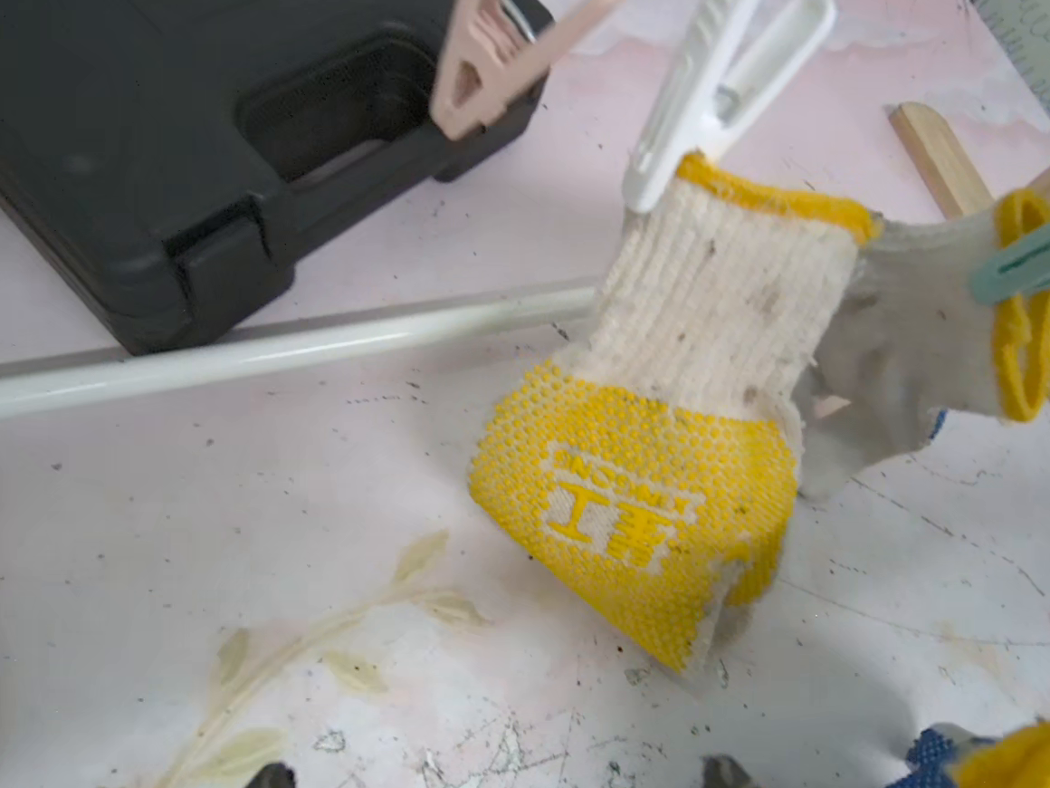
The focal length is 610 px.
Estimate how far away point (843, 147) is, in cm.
42.2
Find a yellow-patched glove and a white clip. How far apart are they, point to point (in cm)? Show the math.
Yellow-patched glove: at (634, 468), depth ≈ 20.3 cm
White clip: at (712, 101), depth ≈ 15.3 cm
Difference across the image ≈ 8.8 cm
Depth difference = 20.3 - 15.3 = 5.0 cm
Total distance = √(difference across the image² + depth difference²) = √(8.8² + 5.0²) = 10.1 cm
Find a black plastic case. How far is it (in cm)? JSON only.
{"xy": [176, 83], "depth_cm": 21.4}
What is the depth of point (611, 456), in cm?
20.4
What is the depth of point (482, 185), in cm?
32.1
